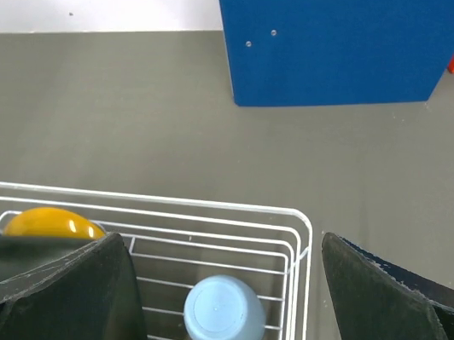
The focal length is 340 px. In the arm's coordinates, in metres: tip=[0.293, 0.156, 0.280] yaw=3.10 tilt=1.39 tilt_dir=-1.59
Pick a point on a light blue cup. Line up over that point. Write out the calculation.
Light blue cup: at (224, 314)
Spot straight below the gripper: (247, 305)
Error right in the picture ≈ -0.019 m
Error up in the picture ≈ -0.007 m
Picture right, in the arm's axes = (cos(yaw), sin(yaw)) = (cos(3.10), sin(3.10)) = (-0.999, 0.042)
Picture up, in the arm's axes = (-sin(yaw), cos(yaw)) = (-0.042, -0.999)
Move = error right × picture right + error up × picture up = -0.019 × (-0.999, 0.042) + (-0.007) × (-0.042, -0.999) = (0.019, 0.006) m
Goal = tip + move = (0.293, 0.156) + (0.019, 0.006) = (0.312, 0.162) m
Length of the move = √(0.019² + 0.006²) = 0.01992 m
Lined up to begin with (within 0.02 m)? 0.01992 < 0.02, so yes
